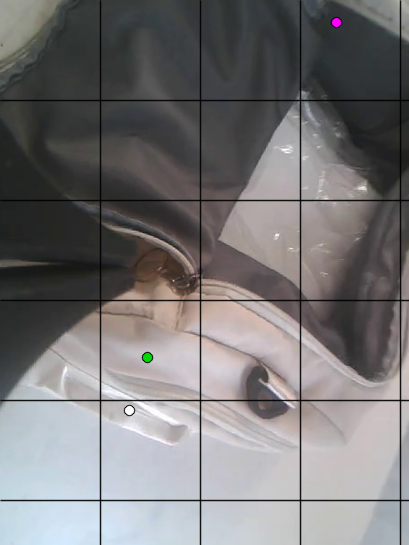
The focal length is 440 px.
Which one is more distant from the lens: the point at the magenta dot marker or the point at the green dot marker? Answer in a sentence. The point at the magenta dot marker is more distant.
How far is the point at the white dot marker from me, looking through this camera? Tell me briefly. Close to 0.417 m.
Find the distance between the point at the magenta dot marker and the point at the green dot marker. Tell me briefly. About 0.354 m.
